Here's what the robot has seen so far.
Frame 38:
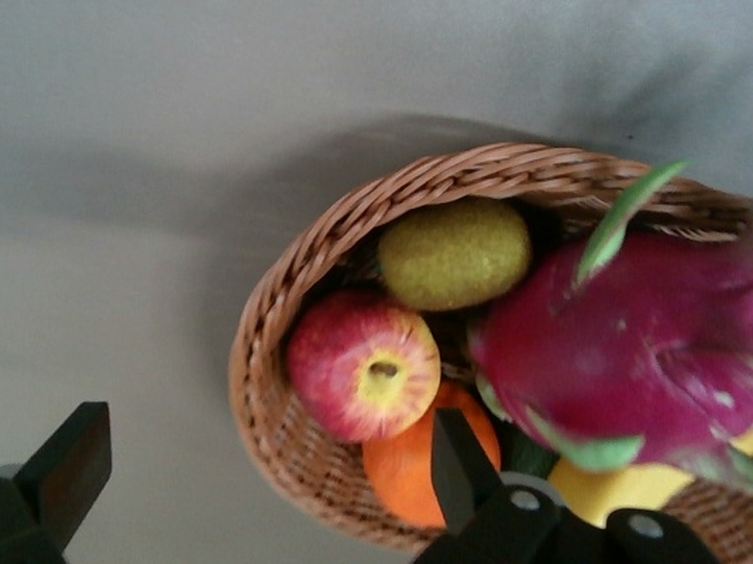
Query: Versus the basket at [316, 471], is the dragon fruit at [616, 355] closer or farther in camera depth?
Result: Closer
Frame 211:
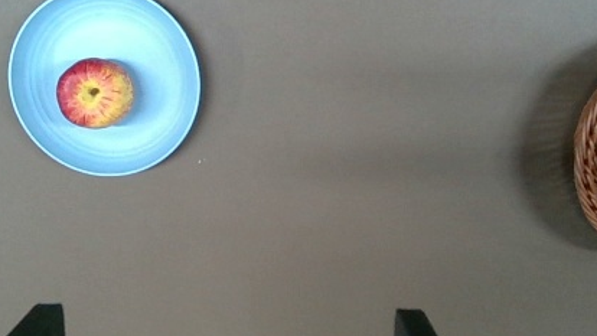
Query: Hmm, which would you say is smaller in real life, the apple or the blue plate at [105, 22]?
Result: The apple
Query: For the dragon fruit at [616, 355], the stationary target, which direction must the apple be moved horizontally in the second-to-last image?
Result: Right
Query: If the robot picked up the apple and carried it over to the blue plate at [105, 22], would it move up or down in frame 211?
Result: Up
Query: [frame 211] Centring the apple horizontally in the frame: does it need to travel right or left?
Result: Right
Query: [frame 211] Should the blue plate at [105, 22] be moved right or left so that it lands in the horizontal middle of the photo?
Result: Right
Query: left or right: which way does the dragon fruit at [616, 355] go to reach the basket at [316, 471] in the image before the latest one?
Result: Left
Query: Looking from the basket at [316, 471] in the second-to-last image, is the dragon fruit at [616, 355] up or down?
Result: Up
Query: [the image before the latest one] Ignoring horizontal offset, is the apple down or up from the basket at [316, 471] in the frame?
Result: Up
